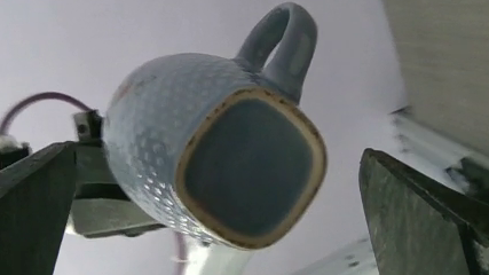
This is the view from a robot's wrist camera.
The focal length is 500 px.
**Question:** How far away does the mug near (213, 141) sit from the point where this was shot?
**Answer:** ~5.3 inches

